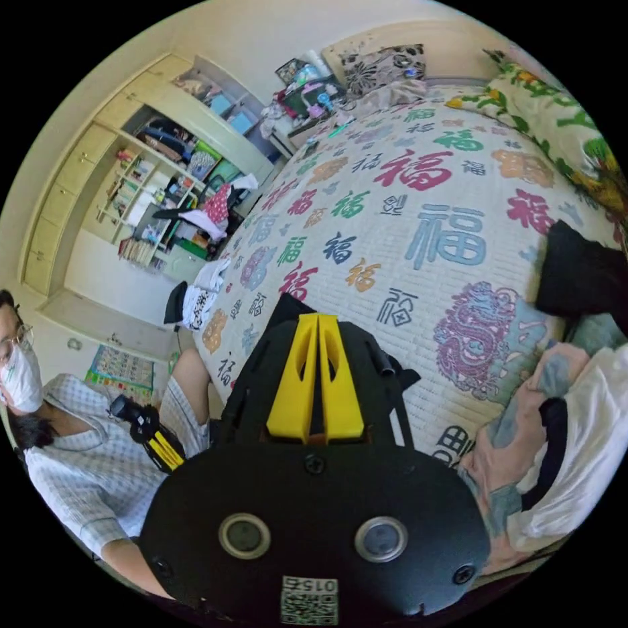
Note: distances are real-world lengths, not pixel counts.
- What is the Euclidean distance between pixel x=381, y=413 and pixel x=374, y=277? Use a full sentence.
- As the crow flies, pixel x=381, y=413 to pixel x=374, y=277 is 29.0cm.
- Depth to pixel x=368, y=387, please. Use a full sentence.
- The camera is separated from pixel x=368, y=387 by 7.0cm.
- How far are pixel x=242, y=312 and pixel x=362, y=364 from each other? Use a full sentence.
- In the real scene, pixel x=242, y=312 and pixel x=362, y=364 are separated by 53.5cm, point to point.
